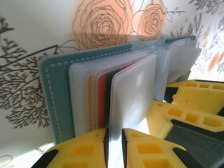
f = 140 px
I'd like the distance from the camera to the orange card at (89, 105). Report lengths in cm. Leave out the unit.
8.0
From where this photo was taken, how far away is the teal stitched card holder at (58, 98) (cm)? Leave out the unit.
7.3
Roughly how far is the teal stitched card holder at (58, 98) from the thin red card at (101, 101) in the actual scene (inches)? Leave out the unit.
0.9
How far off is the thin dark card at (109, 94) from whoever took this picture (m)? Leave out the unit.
0.084
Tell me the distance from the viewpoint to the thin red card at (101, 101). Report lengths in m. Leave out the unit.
0.081
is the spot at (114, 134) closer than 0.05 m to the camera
no
